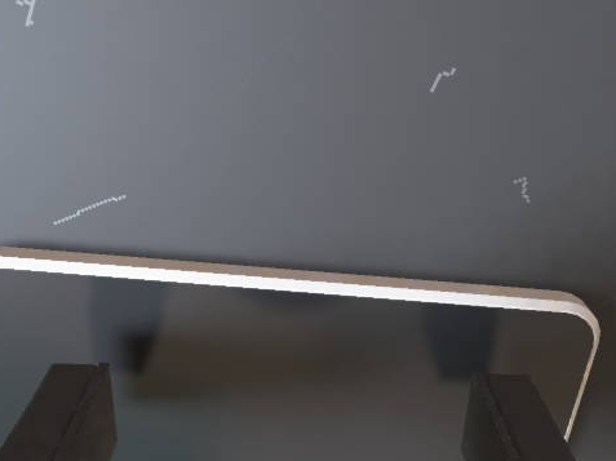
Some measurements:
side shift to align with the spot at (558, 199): Right: 5.9 cm
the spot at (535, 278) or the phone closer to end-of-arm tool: The phone
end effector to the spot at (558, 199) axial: 2.0 cm
